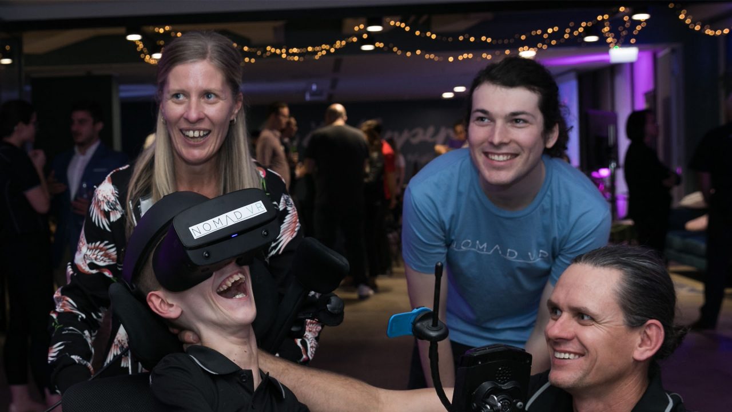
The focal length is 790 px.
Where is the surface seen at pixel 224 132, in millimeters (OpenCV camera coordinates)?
(-290, -150, 1609)

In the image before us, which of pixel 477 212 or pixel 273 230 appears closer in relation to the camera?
pixel 273 230

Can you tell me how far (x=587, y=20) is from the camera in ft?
26.5

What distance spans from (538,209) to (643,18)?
4.80m

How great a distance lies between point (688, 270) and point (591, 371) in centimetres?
692

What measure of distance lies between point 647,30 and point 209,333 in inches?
326

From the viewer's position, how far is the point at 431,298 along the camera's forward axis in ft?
6.30

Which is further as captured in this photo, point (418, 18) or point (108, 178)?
point (418, 18)

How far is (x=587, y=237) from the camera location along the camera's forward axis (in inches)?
70.5

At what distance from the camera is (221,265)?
1.11 metres

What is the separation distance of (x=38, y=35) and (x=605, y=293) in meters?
8.71

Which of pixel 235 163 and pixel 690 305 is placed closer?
pixel 235 163

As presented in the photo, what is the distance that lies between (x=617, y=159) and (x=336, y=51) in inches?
155

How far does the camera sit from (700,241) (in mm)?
6809

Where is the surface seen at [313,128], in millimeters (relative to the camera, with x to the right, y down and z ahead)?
(-1079, -1581, 16031)

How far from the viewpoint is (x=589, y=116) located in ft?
28.6

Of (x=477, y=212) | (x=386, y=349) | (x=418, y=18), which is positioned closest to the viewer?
(x=477, y=212)

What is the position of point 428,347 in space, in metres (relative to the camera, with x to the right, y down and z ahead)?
(0.15, 0.35, 1.95)

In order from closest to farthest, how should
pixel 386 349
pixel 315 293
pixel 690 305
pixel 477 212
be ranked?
1. pixel 315 293
2. pixel 477 212
3. pixel 386 349
4. pixel 690 305

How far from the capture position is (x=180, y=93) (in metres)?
1.56

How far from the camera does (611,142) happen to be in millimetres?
9023

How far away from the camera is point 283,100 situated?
15.6 meters

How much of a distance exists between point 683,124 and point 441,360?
25.2ft
